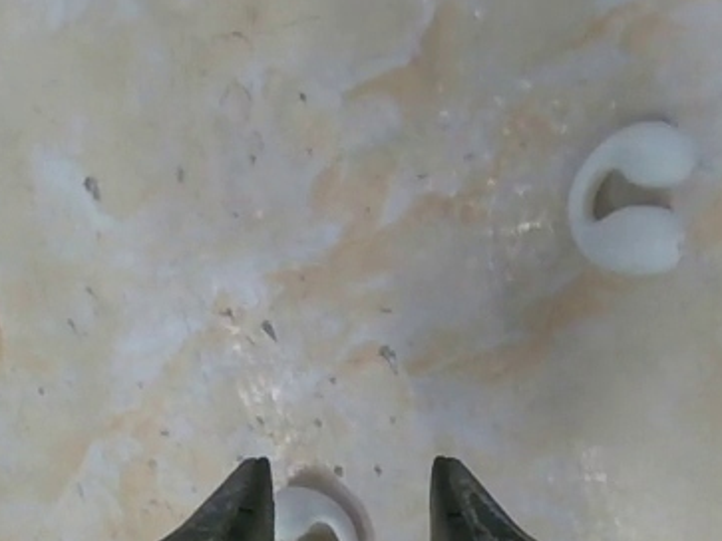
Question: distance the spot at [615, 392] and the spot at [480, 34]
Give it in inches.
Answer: 3.0 in

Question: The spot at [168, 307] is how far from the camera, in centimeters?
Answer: 21.1 cm

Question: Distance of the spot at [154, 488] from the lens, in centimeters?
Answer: 22.3 cm

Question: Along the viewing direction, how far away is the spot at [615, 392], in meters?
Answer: 0.174 m

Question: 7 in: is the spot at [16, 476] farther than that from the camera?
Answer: yes

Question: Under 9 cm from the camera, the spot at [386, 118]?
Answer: no

